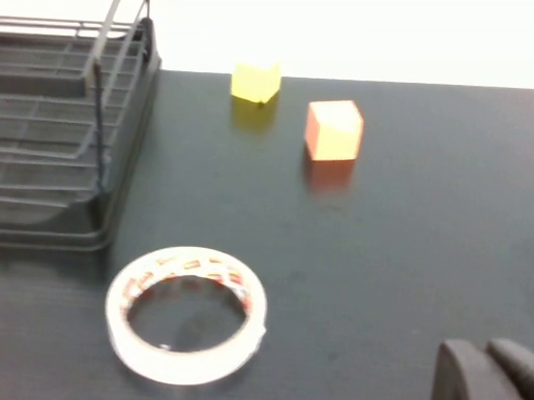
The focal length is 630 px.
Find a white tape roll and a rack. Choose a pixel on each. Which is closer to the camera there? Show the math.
White tape roll: pixel (162, 365), depth ≈ 35.8 cm
Rack: pixel (24, 109), depth ≈ 56.3 cm
Depths: 35.8 < 56.3
Closer to the camera: white tape roll
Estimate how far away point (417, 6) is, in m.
0.667
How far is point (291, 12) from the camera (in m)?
0.674
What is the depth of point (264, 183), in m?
0.520
